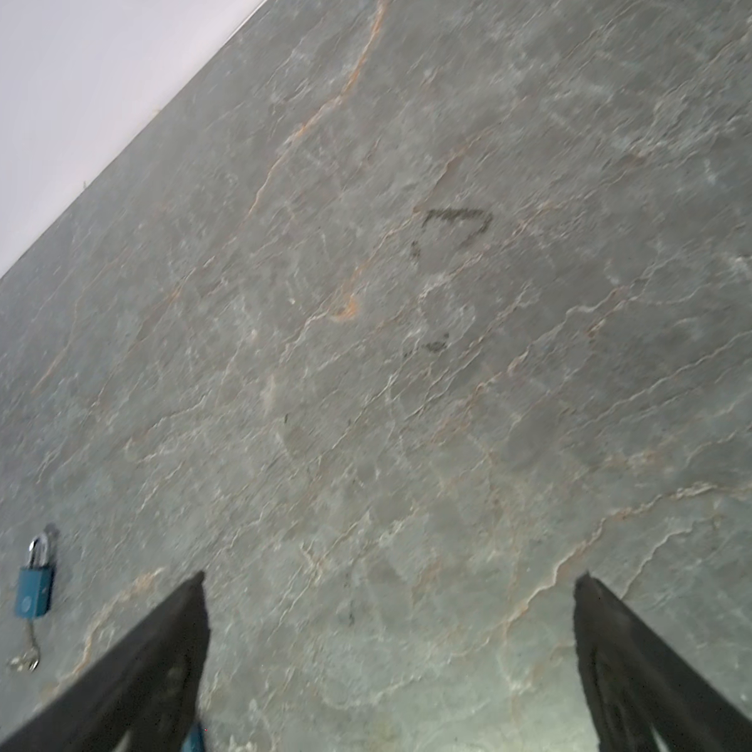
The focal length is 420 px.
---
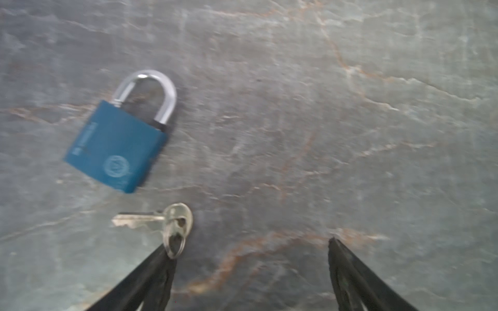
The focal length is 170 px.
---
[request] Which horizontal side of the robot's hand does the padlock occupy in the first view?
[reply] left
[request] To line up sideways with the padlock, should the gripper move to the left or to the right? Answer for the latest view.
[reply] left
